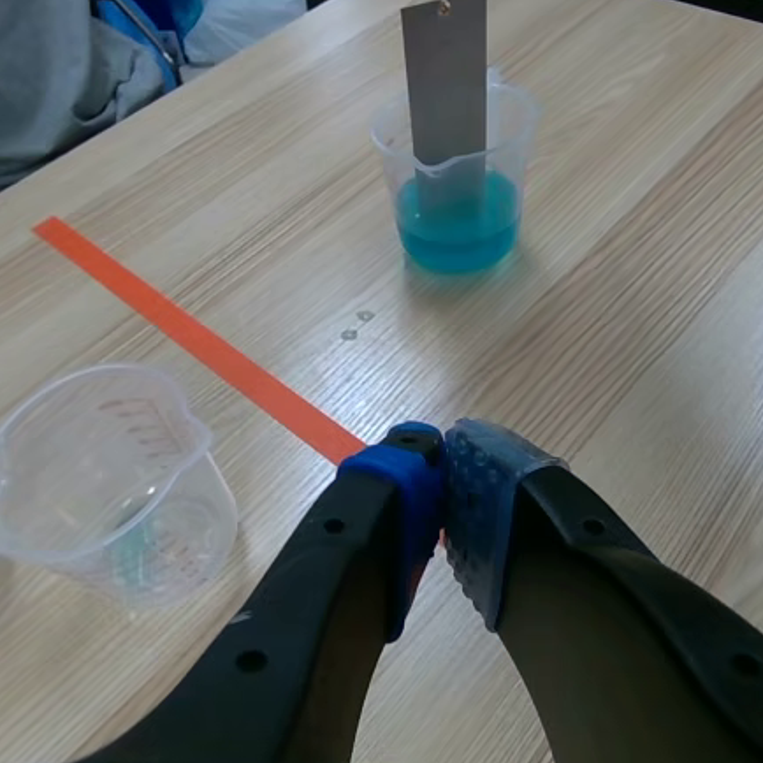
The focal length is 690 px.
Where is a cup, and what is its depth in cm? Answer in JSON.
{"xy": [459, 206], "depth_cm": 38.8}
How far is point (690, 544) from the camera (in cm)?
32.5
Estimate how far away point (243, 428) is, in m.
0.386
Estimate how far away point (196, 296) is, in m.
0.450
